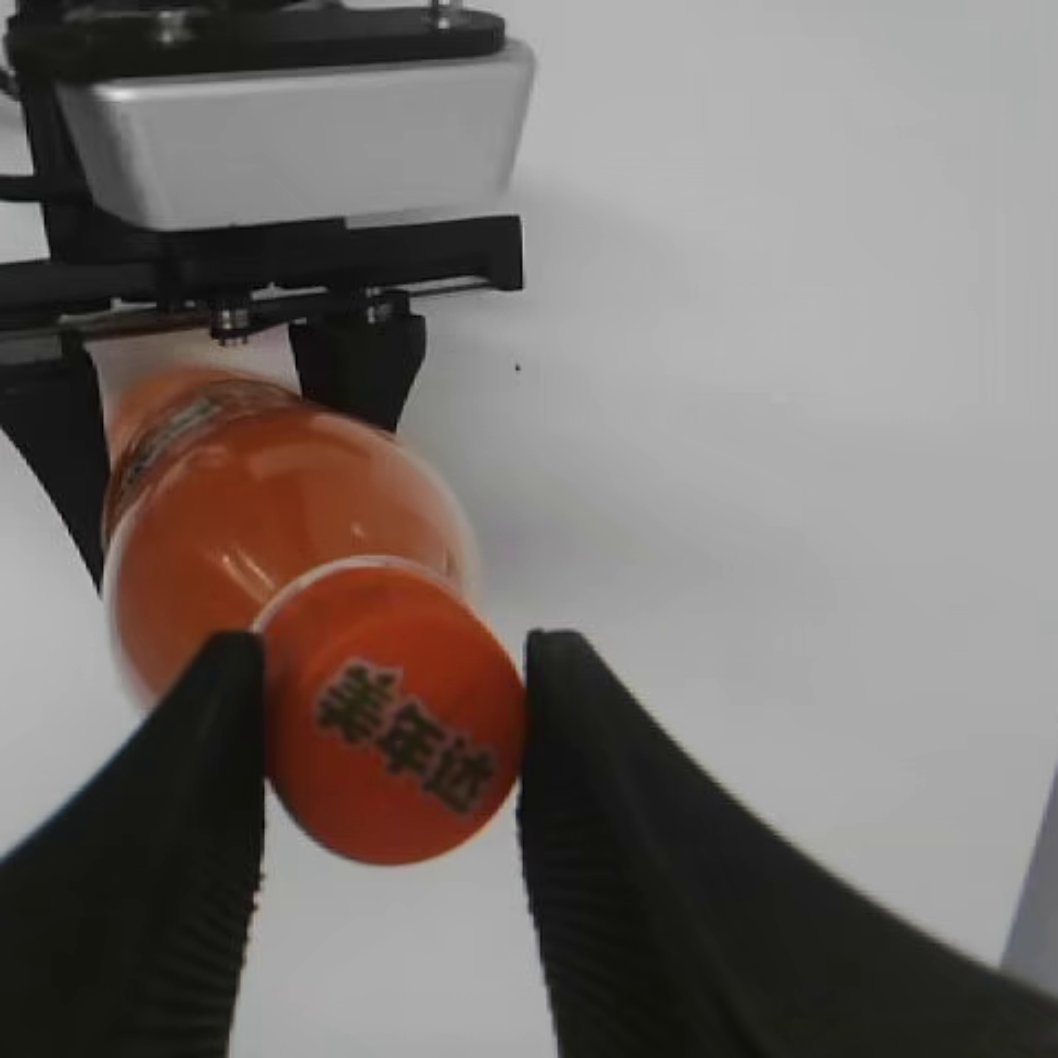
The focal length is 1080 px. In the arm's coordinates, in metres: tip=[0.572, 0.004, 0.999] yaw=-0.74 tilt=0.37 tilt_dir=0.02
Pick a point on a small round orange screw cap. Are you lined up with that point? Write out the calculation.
Small round orange screw cap: at (397, 739)
Going straight down, the gripper lands at: (398, 714)
Error right in the image ≈ -0.002 m
Error up in the image ≈ -0.001 m
Image right, in the arm's axes = (cos(yaw), sin(yaw)) = (cos(-0.74), sin(-0.74)) = (0.738, -0.674)
Image up, in the arm's axes = (-sin(yaw), cos(yaw)) = (0.674, 0.738)
Move = error right · image right + error up · image up = -0.002 · (0.738, -0.674) + (-0.001) · (0.674, 0.738) = (-0.002, 0.001) m
Target = tip + move = (0.572, 0.004) + (-0.002, 0.001) = (0.570, 0.005) m
Distance to move = √((-0.002)² + 0.001²) = 0.002 m
Lined up (within 0.02 m)? 0.002 < 0.02, so yes
